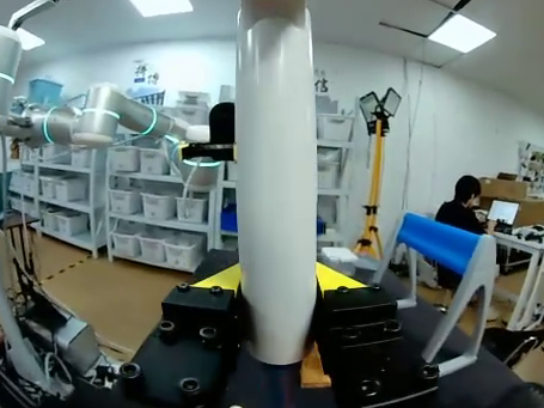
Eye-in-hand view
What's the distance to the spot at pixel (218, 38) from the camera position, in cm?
246.1 cm.
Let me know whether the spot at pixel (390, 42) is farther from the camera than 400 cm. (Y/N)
N.
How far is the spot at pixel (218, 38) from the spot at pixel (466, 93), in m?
3.411 m.
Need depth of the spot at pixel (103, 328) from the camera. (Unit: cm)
126.5 cm.
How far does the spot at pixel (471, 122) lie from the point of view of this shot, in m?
2.539 m.
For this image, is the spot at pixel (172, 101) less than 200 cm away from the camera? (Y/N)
N.
